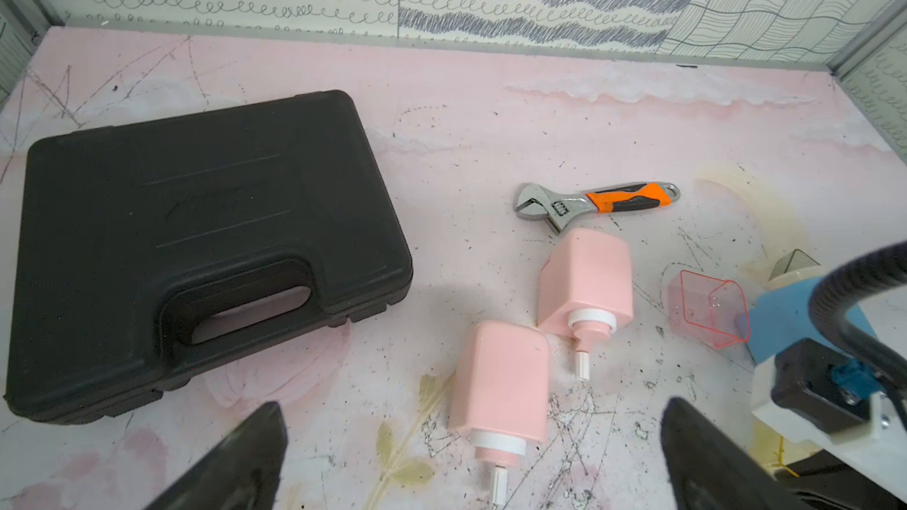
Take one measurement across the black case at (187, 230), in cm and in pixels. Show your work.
Physical size ≈ 18.5 cm
Edges: (165, 119), (215, 367)
Apparent size = √((215 − 165)² + (367 − 119)²) = 253 px
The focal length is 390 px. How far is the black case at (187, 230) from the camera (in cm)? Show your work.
Depth = focal length × physical size ÷ apparent size = 390 × 18.5 ÷ 253 = 28.5 cm
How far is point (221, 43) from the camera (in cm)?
44.4
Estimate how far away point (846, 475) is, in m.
0.230
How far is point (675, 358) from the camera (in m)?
0.358
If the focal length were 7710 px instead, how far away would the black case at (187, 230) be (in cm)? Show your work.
Depth = focal length × physical size ÷ apparent size = 7710 × 18.5 ÷ 253 = 563.8 cm
